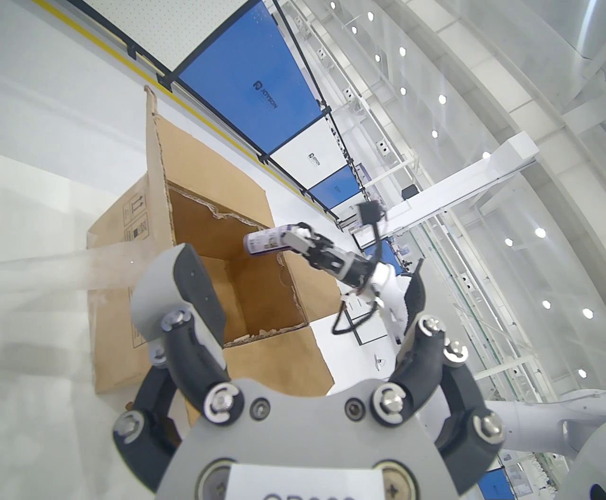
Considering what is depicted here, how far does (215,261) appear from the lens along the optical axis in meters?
0.540

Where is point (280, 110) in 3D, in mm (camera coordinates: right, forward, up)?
(-305, 2539, 1595)

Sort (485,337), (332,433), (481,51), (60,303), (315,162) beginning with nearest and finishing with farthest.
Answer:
(332,433) → (60,303) → (315,162) → (481,51) → (485,337)

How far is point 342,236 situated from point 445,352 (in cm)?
563.6

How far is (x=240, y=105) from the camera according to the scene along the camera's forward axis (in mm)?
2319

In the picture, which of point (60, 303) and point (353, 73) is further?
point (353, 73)

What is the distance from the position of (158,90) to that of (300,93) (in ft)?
4.550

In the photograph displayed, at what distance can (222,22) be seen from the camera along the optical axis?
5.349 ft

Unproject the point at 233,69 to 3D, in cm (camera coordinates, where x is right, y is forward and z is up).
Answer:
(-67.8, 198.4, 164.5)

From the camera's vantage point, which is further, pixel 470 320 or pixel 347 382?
pixel 470 320

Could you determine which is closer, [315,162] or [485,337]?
[315,162]

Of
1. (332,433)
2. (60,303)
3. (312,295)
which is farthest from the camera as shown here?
(312,295)

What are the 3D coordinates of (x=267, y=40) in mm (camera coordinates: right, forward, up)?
(-351, 1849, 1798)

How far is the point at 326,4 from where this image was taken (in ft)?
19.420

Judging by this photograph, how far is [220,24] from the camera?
164.0cm

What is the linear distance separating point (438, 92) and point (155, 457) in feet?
23.637

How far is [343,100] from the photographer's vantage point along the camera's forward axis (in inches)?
232.98

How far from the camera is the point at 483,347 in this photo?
604.1 centimetres

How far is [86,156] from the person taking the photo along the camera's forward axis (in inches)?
38.62

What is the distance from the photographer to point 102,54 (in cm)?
131.4

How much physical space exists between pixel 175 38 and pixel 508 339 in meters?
8.700

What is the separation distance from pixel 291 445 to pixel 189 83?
2.674m

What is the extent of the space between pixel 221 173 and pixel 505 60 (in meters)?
6.618
